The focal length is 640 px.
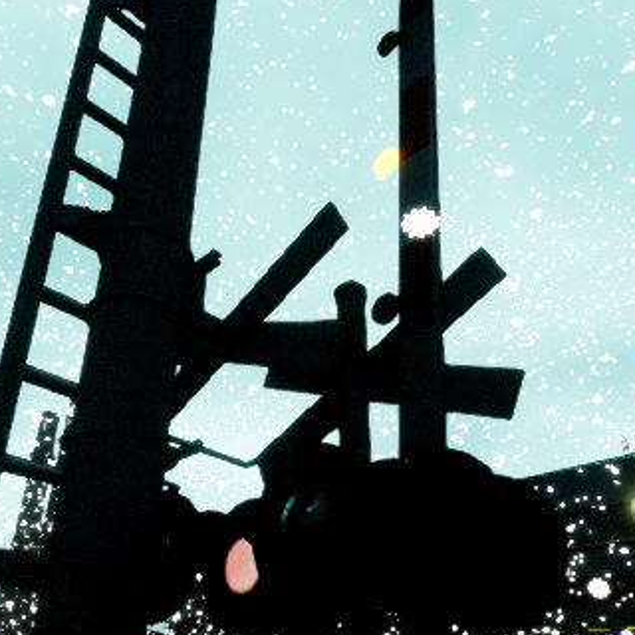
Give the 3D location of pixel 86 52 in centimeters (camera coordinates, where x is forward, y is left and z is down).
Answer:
(414, 148, -164)

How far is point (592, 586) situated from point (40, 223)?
17.3ft

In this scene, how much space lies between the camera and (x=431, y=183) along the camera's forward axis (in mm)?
4023

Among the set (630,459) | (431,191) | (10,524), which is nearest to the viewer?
(431,191)

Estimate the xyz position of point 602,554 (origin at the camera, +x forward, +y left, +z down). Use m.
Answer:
(31.28, -13.78, 11.76)

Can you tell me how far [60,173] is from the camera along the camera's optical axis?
11.8 ft

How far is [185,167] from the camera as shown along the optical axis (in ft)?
11.5

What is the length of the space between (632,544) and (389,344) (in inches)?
1271

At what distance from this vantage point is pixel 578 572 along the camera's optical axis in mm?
31603

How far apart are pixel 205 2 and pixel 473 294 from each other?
2.51m

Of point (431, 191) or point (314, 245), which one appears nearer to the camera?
point (314, 245)

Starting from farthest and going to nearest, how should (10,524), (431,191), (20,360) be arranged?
(10,524), (431,191), (20,360)

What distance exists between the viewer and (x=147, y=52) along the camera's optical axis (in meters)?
3.91

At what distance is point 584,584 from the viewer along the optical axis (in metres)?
31.2

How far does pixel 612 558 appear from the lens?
101 feet

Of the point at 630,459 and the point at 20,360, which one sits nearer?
the point at 20,360

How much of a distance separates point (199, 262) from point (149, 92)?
1.07m

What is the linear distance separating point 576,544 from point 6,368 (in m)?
34.8

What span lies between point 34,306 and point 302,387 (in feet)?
6.07

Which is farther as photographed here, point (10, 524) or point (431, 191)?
point (10, 524)

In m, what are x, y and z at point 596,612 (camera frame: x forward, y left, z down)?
(30.24, -13.24, 14.25)

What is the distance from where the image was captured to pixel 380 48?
5.05 metres

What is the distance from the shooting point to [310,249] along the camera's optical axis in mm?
3277
